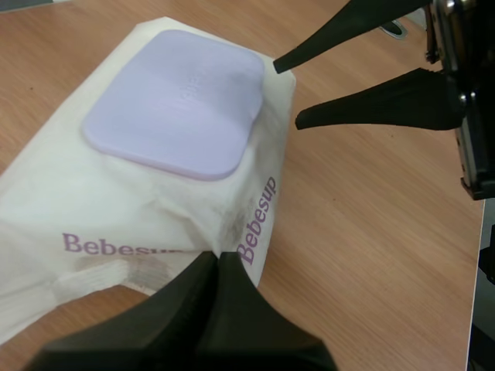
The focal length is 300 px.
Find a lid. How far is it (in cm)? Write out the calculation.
Location: (176, 103)
Edge pixels: (112, 82), (252, 124)
Size in pixels = √((252 − 112)² + (124 − 82)²) = 146 px
Actual size ≈ 7.3 cm
Distance from the camera = focal length × actual size / size in pixels = 300 × 7.3 / 146 = 15.0 cm
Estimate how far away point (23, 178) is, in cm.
12.0
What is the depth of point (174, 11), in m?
0.32
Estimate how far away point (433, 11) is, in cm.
12.1
